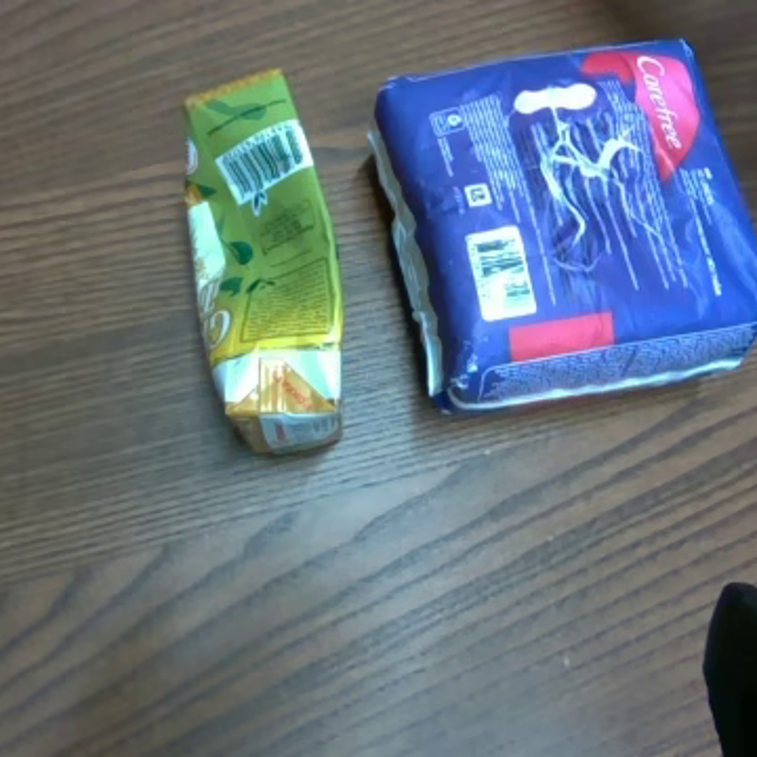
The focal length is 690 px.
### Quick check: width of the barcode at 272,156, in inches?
about 0.8 inches

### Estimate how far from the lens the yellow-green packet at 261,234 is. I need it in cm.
about 25.0 centimetres

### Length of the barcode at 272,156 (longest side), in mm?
about 33 millimetres

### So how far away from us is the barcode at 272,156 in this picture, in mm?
about 243 millimetres

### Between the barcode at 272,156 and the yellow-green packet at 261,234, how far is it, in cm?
about 2.8 centimetres

